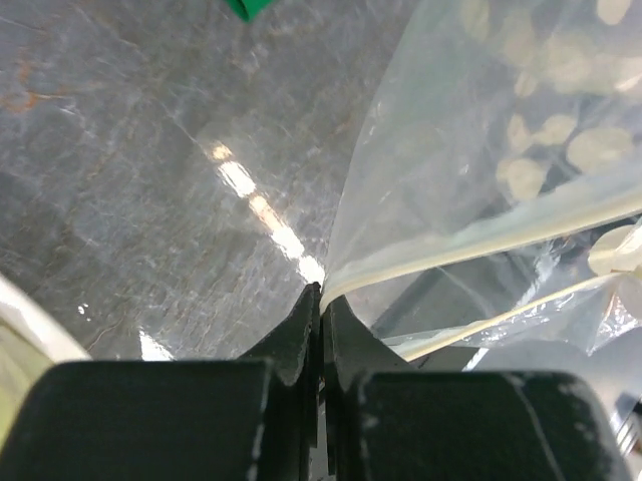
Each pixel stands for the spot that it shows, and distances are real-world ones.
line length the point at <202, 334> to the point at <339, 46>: 252 millimeters
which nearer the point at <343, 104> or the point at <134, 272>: the point at <134, 272>
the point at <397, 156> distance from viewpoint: 367 millimeters
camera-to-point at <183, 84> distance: 267 millimeters
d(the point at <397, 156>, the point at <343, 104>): 75 millimeters
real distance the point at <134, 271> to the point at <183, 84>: 132 millimeters
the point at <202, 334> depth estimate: 299 millimeters
